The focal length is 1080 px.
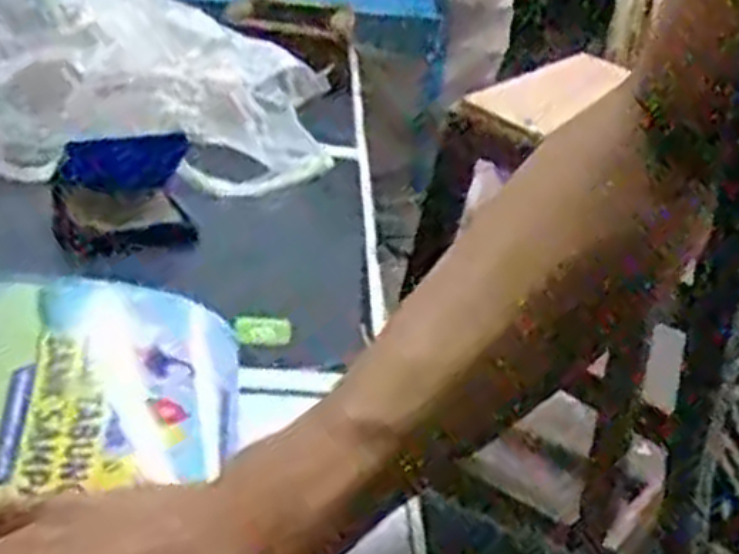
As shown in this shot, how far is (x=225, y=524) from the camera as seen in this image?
0.330m

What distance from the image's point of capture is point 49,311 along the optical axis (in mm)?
449

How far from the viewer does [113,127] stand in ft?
2.191

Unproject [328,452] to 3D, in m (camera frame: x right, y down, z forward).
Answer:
(-0.013, 0.056, 0.349)

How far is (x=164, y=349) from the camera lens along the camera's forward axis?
443 mm

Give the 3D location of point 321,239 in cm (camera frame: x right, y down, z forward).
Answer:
(-3.0, -2.3, 68.7)

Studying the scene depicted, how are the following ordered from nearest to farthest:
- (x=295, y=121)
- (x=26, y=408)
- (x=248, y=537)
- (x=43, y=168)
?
(x=248, y=537) < (x=26, y=408) < (x=43, y=168) < (x=295, y=121)

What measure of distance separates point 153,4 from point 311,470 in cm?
49.1

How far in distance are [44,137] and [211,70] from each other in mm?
110

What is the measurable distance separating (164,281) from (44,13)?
0.753 ft

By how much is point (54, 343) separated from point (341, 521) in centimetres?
15.4

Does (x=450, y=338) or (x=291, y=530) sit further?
(x=450, y=338)

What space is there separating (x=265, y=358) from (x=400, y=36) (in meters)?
0.603

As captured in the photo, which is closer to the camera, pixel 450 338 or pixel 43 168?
pixel 450 338

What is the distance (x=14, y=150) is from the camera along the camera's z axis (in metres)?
0.663

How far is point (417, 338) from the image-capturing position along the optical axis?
37.9cm

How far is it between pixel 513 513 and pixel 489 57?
7.453 ft

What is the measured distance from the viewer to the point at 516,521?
342 mm

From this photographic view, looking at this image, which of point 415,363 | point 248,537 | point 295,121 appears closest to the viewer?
point 248,537

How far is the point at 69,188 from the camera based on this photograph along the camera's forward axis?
57.0cm

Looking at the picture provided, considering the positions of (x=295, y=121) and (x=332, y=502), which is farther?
(x=295, y=121)

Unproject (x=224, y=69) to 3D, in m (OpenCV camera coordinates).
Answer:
(-0.091, -0.132, 0.705)

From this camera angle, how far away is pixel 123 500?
0.355 m
